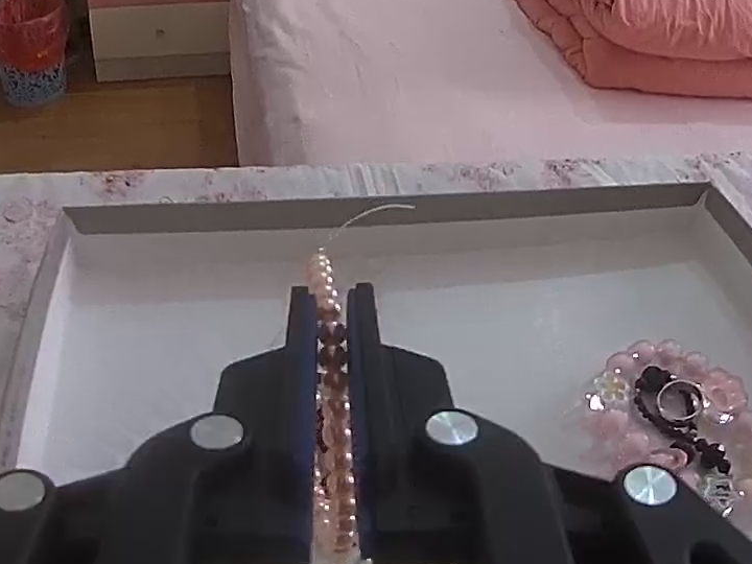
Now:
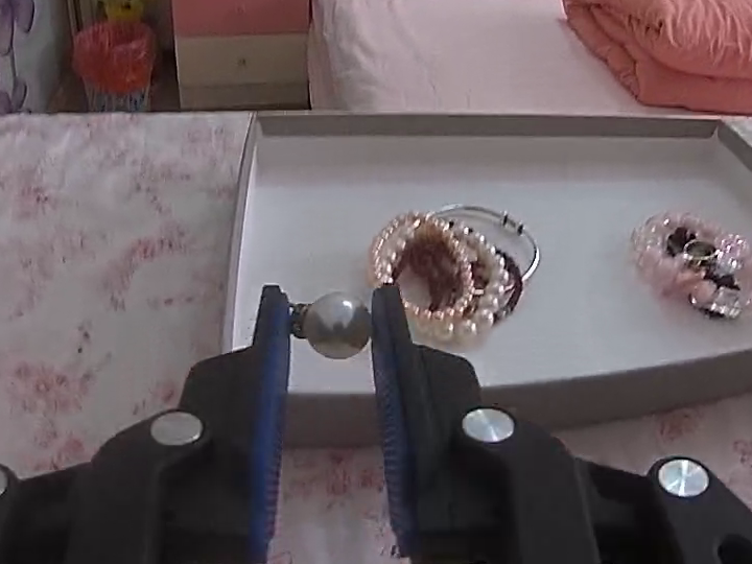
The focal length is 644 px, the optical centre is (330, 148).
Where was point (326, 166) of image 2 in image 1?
[164, 275]
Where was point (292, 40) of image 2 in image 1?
[213, 8]
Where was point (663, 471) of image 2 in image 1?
on the gripper
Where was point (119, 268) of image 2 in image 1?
out of view
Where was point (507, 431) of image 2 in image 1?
on the gripper
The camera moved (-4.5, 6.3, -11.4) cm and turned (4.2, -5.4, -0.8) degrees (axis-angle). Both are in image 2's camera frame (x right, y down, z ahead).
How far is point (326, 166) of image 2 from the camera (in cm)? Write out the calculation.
In image 1: (164, 275)
Lens distortion: small
Corrected for the turn = (164, 275) rotated by (-4.2, 5.4, 0.8) degrees = (223, 320)
Parallax in y = 320 − 166 = 154 px
Pixels from centre = 320 − 148 = 172 px
Depth = (focal length × move down − pixels from centre × move ahead) ÷ parallax = (644 × 6.3 − 172 × (-11.4)) ÷ 154 = (4057.2 − (-1960.8)) ÷ 154 = 6018 ÷ 154 = 39.1 cm
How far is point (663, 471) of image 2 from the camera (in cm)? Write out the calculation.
In image 1: it moves with the camera, so can't triangulate
Estimated depth ≈ 6.2 cm
